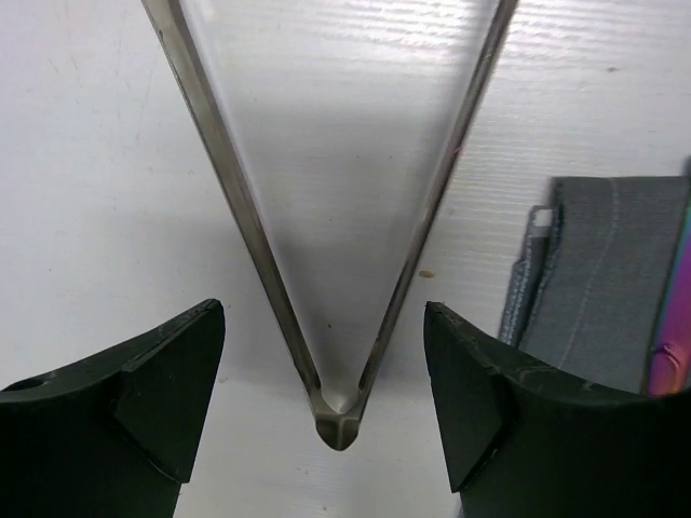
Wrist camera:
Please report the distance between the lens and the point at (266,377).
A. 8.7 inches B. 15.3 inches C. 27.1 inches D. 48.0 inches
A.
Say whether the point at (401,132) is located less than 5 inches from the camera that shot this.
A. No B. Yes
A.
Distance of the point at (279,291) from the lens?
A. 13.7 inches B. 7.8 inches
B.
